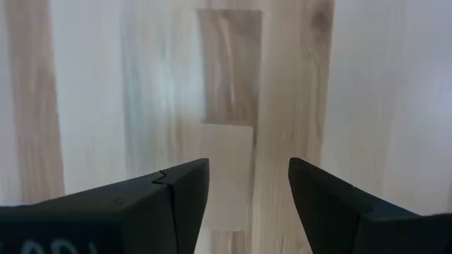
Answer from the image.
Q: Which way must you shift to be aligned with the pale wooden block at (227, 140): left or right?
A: Hmm, left.
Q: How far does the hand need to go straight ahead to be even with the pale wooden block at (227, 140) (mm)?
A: Close to 42 millimeters.
